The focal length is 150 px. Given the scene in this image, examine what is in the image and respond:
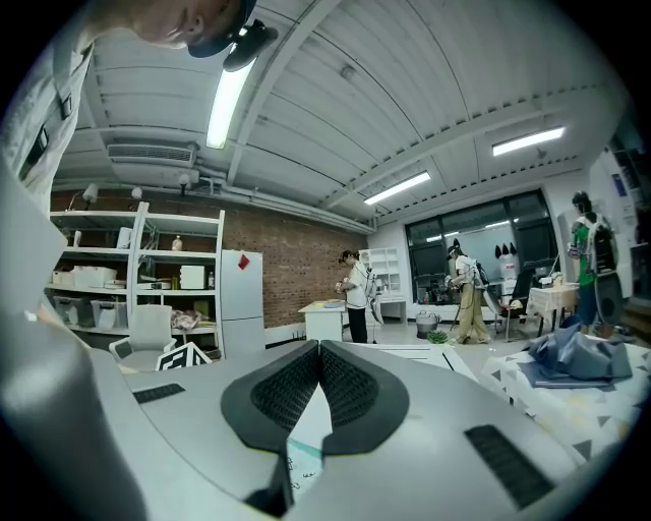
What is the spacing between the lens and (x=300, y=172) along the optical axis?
2258 millimetres

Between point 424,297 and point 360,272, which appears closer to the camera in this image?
point 360,272

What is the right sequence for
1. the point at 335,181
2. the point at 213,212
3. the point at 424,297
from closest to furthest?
the point at 213,212 → the point at 335,181 → the point at 424,297

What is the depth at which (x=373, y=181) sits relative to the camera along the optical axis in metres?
2.24

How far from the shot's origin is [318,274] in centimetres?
315.1

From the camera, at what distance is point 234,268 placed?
5.497ft

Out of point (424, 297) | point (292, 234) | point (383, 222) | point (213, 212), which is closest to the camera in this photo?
point (213, 212)

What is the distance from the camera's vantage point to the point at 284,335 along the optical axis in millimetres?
2494

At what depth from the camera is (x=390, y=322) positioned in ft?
11.12

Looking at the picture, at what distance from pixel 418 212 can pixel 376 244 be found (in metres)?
1.39

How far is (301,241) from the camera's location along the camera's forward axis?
2996 millimetres

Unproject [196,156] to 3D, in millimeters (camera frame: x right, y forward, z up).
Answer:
(-1721, 1486, 1492)

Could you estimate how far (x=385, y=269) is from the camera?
350.8 cm

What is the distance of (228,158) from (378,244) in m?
3.85

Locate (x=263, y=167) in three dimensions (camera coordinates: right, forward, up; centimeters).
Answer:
(-89.3, 204.0, 149.4)

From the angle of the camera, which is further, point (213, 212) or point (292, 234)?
point (292, 234)

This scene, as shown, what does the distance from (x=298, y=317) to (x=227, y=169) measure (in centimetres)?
278.3

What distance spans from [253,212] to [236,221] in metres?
0.35

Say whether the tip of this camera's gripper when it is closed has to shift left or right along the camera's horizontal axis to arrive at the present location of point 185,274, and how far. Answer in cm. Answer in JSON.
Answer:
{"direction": "left", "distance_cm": 144.5}

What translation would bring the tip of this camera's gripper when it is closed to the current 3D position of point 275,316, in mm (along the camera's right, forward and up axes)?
(-797, 2381, -841)

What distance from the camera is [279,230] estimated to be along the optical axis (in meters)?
2.73

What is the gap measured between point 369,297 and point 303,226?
1886mm

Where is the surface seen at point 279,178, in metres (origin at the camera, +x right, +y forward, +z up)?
(-0.727, 2.344, 1.457)

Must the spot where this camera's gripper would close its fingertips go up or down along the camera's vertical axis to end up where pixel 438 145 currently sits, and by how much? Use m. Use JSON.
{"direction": "up", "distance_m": 1.565}

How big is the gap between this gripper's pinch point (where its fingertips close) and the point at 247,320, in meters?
1.91

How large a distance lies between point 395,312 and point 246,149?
14.088 feet
